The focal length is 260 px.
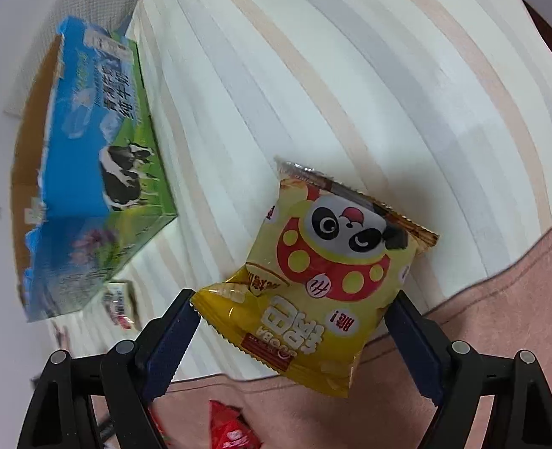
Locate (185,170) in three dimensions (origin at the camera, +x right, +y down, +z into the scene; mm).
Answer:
(-59, -34, 160)

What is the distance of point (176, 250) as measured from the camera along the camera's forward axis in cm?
17.3

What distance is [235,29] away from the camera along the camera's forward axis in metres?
0.14

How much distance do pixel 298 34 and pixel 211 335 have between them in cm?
20.0

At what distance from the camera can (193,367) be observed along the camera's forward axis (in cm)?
18.7

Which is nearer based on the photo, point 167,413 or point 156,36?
point 156,36

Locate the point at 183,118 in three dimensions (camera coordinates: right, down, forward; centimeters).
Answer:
(-6.3, -7.1, 15.8)

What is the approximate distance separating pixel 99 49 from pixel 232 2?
118 millimetres

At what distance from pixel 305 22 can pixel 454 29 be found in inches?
3.32

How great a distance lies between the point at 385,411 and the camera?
121mm

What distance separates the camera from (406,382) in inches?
4.59

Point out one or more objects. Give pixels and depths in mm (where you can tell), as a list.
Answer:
- striped blanket [357, 61]: 108 mm
- yellow panda snack bag [323, 273]
- small red packet [232, 436]
- pink blanket [506, 315]

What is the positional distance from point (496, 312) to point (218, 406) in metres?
0.22

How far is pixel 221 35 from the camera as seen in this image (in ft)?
0.46

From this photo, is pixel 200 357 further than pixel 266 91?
Yes

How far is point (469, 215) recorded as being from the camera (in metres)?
0.09

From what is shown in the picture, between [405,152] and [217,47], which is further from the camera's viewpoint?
[217,47]

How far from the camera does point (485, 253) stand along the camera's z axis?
90mm
